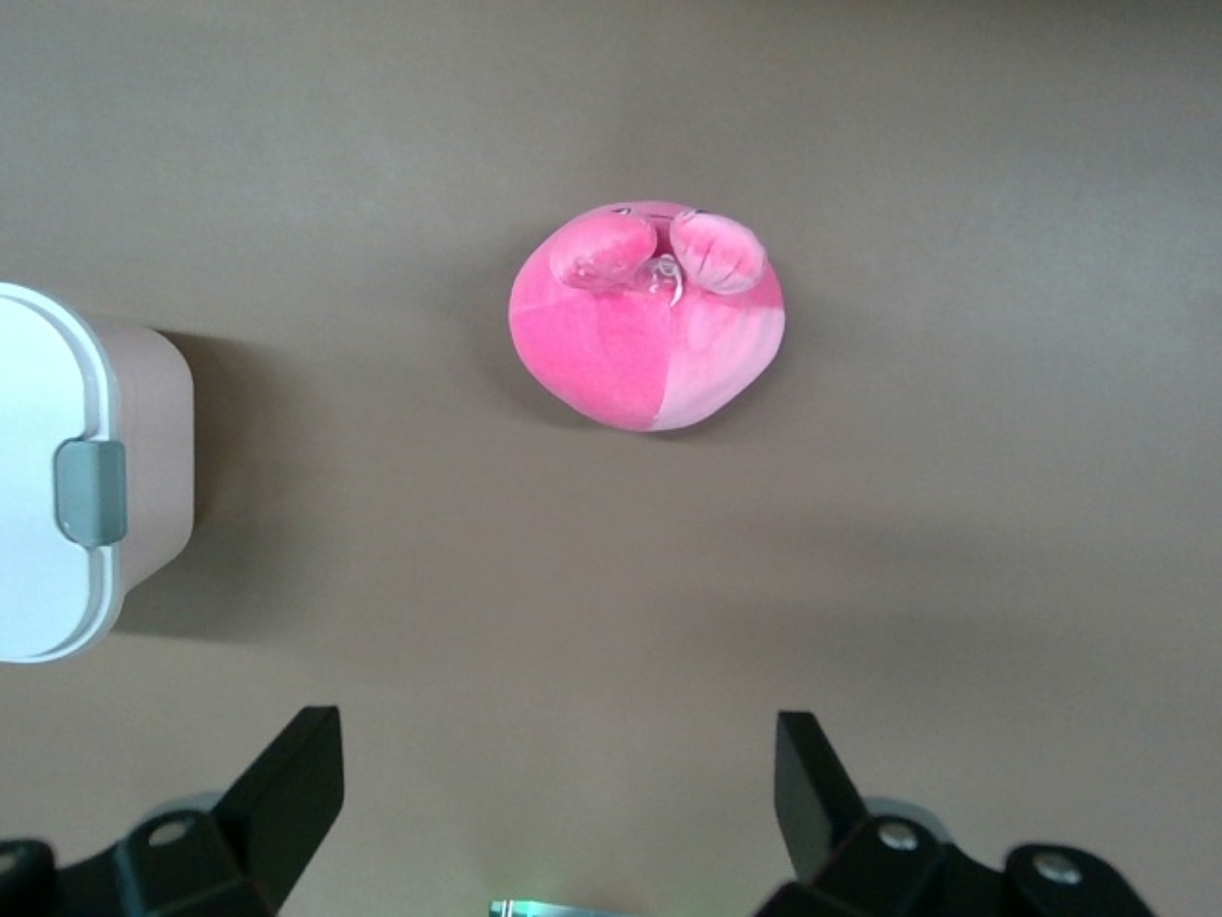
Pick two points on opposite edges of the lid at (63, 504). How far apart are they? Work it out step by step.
Actual size: about 22.1 cm
Edges: (63, 306), (63, 654)
Size in pixels = 654 - 306 = 348 px
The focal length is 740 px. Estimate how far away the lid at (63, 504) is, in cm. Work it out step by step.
Depth = focal length * actual size / size in pixels = 740 * 22.1 / 348 = 47.0 cm
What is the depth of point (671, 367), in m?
0.447
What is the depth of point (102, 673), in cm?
63.9
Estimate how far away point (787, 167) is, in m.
0.554
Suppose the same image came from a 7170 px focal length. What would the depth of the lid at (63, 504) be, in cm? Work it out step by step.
Depth = focal length * actual size / size in pixels = 7170 * 22.1 / 348 = 455.3 cm
